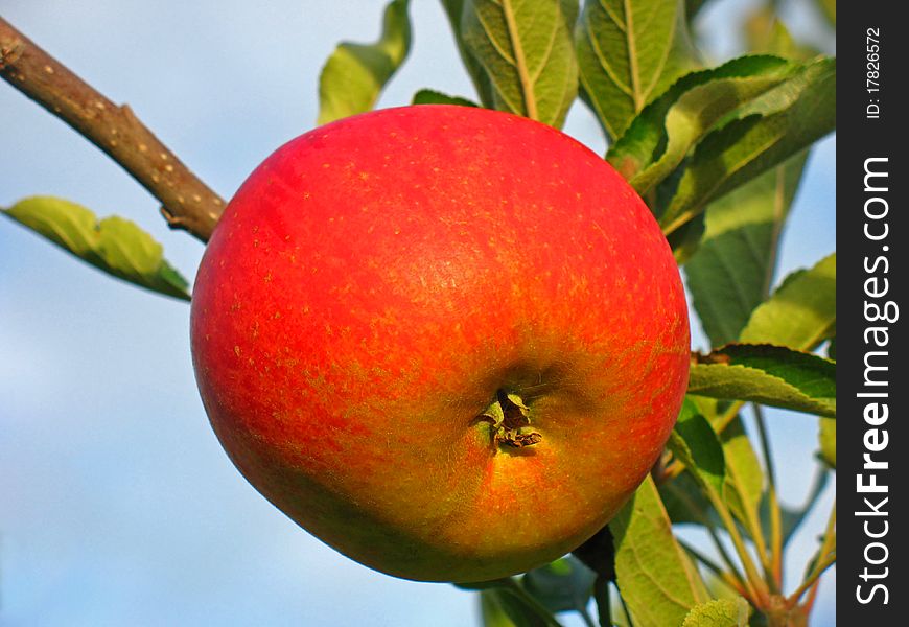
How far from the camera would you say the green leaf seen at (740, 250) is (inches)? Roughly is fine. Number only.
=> 14
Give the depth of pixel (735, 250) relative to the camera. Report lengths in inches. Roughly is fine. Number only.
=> 14
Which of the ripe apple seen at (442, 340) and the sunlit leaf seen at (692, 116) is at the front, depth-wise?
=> ripe apple
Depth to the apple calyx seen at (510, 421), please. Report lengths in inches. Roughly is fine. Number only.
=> 9
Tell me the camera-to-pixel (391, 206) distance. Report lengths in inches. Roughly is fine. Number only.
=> 9
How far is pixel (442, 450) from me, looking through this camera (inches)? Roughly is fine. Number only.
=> 9
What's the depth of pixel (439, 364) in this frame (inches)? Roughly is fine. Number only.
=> 9
